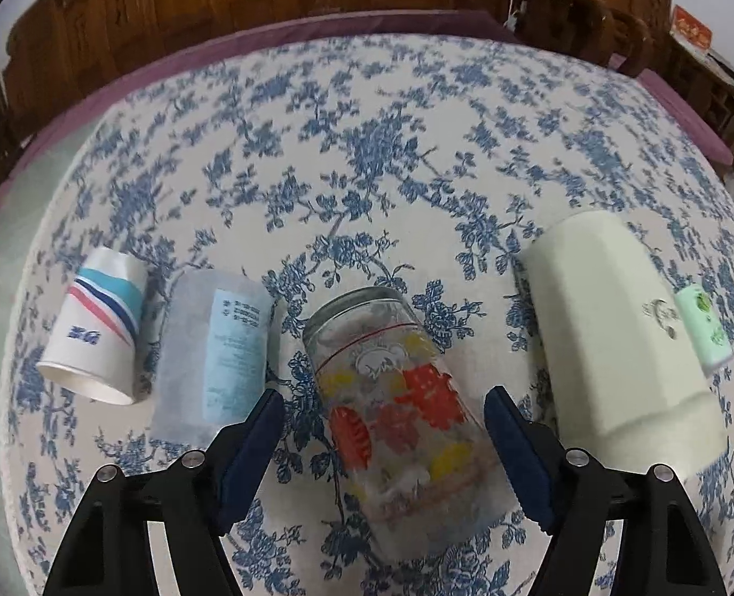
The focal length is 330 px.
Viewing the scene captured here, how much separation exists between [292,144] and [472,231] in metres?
0.167

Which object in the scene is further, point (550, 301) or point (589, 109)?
point (589, 109)

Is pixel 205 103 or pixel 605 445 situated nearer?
pixel 605 445

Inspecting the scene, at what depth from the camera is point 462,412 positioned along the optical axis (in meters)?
0.111

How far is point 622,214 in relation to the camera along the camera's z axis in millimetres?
217

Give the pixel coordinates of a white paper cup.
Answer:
(97, 334)

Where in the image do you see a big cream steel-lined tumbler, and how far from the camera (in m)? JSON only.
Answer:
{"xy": [621, 329], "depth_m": 0.103}

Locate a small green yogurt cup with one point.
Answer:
(706,329)

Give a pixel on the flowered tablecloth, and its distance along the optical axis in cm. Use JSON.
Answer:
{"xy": [386, 169], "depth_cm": 23.6}

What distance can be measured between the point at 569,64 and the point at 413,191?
44.9cm

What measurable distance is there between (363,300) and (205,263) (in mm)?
133

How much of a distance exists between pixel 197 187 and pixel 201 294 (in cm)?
15.5

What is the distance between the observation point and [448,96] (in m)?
0.285

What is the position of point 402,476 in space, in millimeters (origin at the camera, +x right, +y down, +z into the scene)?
(11, 60, 98)

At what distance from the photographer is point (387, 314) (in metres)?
0.133

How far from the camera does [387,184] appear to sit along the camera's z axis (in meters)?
0.229

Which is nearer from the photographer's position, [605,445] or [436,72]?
[605,445]

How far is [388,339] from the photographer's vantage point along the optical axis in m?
0.125

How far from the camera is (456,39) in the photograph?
36.7 centimetres

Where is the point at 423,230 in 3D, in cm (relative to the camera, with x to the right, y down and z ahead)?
(3.7, -4.4, 21.0)

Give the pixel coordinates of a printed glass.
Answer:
(402, 414)

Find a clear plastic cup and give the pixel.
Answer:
[215,361]

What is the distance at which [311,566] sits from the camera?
12.7 cm
